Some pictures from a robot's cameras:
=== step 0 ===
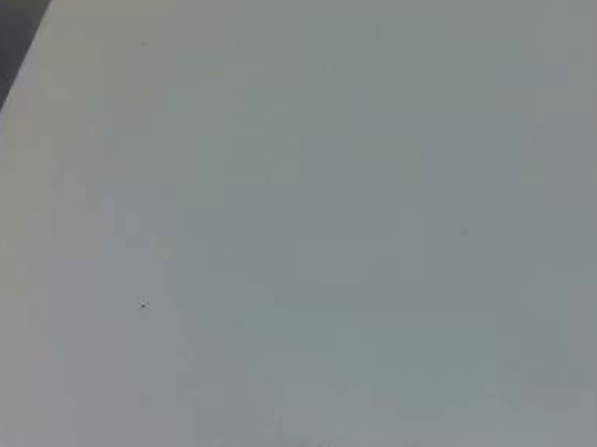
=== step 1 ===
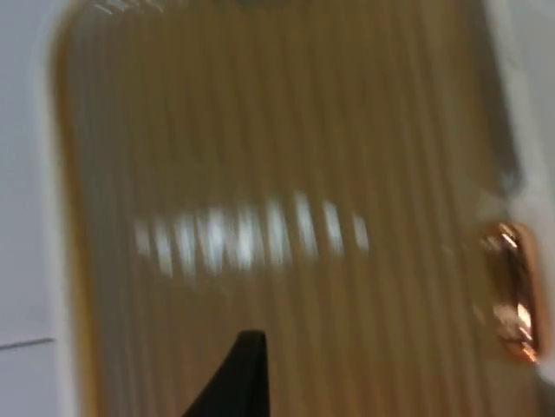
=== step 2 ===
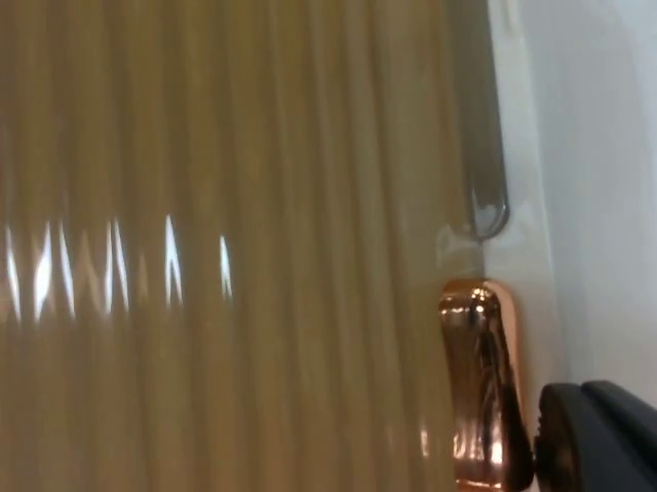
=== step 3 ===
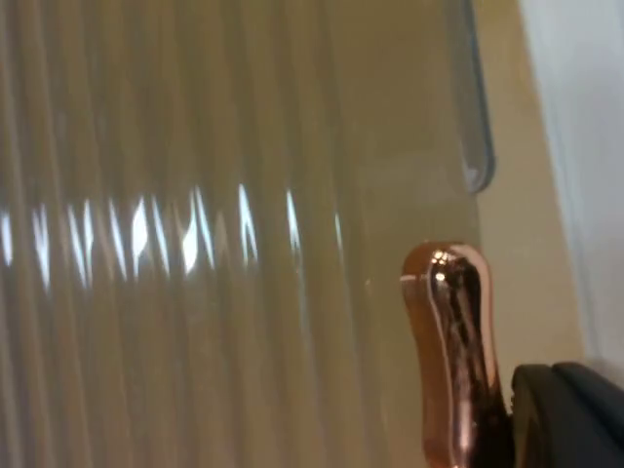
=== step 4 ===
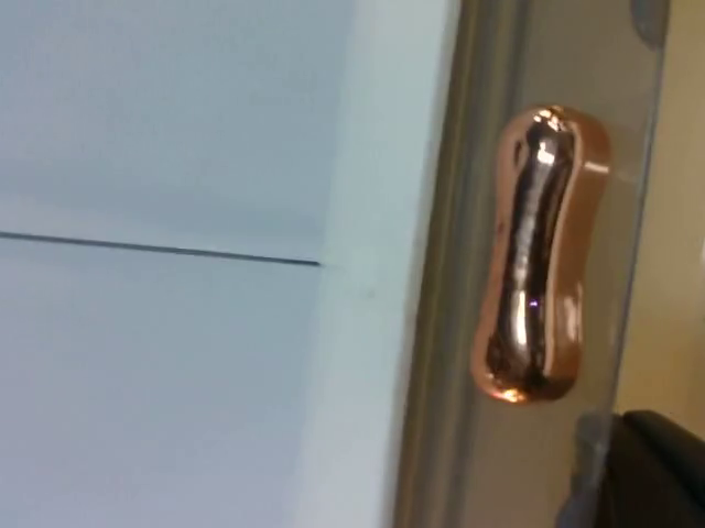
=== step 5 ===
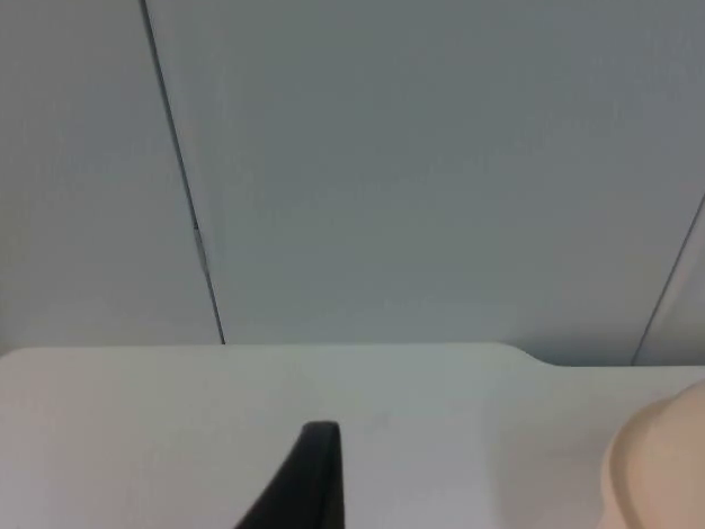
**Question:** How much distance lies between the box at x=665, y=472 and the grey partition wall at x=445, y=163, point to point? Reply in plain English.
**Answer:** 10.0 in or so.

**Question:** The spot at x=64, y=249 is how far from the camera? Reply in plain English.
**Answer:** 22.5 in.

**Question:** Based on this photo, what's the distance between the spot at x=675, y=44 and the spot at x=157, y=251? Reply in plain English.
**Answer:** Around 16.2 in.

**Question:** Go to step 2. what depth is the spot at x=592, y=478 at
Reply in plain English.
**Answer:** About 4.4 in from the camera.

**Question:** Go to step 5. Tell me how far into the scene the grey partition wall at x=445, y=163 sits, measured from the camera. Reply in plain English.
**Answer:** Close to 20.2 in.

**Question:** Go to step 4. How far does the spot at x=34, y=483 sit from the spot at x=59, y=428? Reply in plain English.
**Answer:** They're about 1.4 in apart.

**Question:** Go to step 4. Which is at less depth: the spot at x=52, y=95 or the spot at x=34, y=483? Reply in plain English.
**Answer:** The spot at x=52, y=95 is closer.

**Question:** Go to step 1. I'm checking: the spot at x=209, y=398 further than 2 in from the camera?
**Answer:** Yep

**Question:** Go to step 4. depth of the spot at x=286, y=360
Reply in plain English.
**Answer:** 17.7 in.

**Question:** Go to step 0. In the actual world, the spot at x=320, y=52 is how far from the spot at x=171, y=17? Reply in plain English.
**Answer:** Roughly 4.7 in in a straight line.

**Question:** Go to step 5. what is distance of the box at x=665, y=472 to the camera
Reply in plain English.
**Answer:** It's about 15.0 in away.

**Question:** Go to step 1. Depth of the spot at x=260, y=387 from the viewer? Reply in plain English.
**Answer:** It's roughly 5.4 in from the lens.

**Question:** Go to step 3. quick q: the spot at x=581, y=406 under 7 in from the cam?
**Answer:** Yep

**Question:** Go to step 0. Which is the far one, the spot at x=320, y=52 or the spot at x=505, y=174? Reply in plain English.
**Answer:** My answer is the spot at x=320, y=52.

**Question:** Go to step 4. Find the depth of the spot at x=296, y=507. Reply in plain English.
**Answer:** Roughly 18.9 in.

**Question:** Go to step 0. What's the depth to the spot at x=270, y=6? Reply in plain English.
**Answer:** I'd say 26.5 in.

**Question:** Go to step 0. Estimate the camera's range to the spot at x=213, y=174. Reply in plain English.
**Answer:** It's roughly 21.9 in from the lens.

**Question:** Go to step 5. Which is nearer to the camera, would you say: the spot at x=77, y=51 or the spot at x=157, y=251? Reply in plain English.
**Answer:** It's the spot at x=77, y=51.

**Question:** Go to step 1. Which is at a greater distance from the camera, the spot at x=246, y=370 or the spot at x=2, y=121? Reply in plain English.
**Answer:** The spot at x=2, y=121 is the more distant one.

